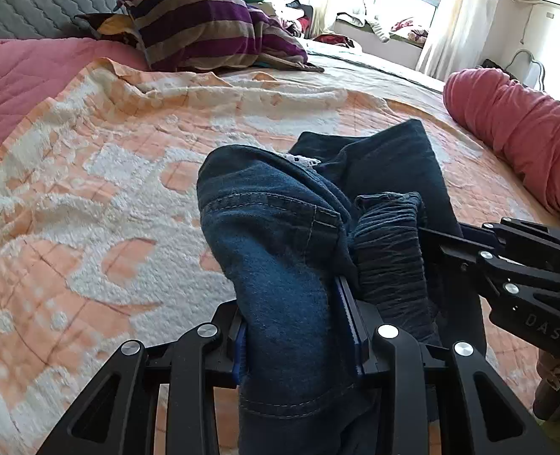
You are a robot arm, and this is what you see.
### please estimate depth for the point at (354, 66)
A rough figure will do.
94 cm

### How much distance separates the camera from the point at (269, 425)? A rough figure will do.
7 cm

### Camera-to-point at (305, 285) range? A rough figure will do.
10 cm

### Work out how far the point at (380, 151) is from the camera's viewpoint. A rough figure will do.
18 cm

### Which one is farther, camera-wise: the point at (225, 371) or the point at (343, 18)?
The point at (343, 18)

### i need the depth for the point at (140, 351)
A rough figure will do.
7 cm

